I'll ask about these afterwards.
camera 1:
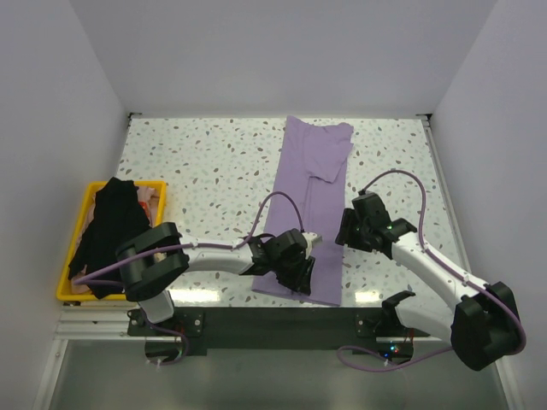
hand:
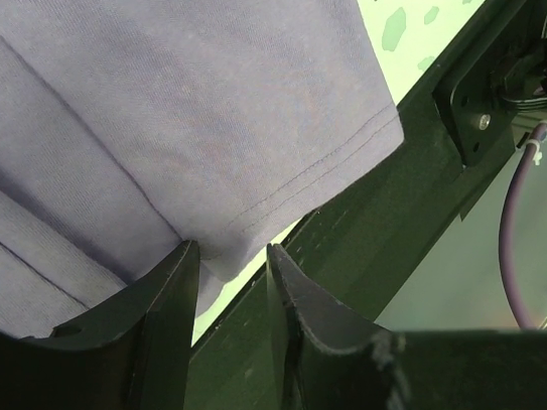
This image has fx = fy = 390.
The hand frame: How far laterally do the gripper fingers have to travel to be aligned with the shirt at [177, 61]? left by 1.6 centimetres
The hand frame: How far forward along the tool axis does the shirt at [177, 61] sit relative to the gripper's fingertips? 3.3 centimetres
